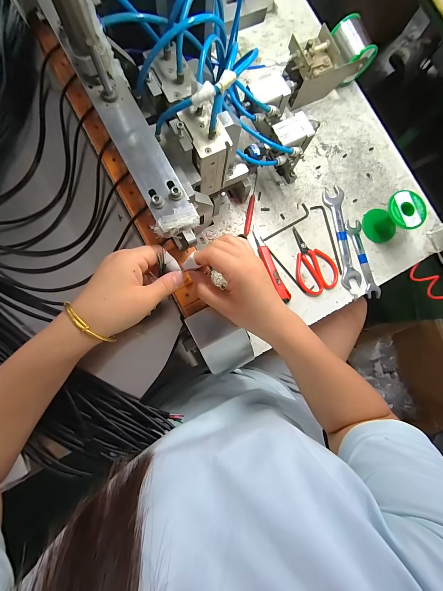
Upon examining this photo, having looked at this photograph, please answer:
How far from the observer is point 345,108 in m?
0.521

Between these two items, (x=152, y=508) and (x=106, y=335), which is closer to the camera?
(x=152, y=508)

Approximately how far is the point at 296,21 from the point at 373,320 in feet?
3.727

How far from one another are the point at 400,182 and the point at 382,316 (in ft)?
2.742

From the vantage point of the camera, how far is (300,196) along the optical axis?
491mm

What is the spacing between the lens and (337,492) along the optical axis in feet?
0.620

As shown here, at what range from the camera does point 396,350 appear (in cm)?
105.1

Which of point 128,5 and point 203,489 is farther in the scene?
point 128,5

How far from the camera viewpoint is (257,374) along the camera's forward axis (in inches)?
19.66

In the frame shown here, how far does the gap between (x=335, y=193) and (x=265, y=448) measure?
468 millimetres

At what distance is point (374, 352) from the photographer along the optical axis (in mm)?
1052

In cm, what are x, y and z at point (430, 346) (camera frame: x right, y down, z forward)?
(74.8, 18.3, 89.9)

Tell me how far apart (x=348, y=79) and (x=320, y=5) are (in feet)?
3.628

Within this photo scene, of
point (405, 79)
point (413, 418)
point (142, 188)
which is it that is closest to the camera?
point (142, 188)

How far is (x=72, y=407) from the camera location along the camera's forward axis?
11.13 inches

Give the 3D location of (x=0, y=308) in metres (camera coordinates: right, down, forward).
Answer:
(-0.270, 0.016, 0.307)

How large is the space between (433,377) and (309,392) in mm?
918

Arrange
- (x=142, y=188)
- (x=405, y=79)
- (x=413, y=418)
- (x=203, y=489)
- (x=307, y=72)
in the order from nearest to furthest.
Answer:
(x=203, y=489) → (x=142, y=188) → (x=307, y=72) → (x=413, y=418) → (x=405, y=79)

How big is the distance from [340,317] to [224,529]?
0.495 metres

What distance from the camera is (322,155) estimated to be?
507 mm

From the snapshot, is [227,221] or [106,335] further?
[227,221]

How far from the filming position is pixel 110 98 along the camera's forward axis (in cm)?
25.6

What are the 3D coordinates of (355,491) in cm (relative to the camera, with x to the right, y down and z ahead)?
(10.5, 15.3, 19.6)
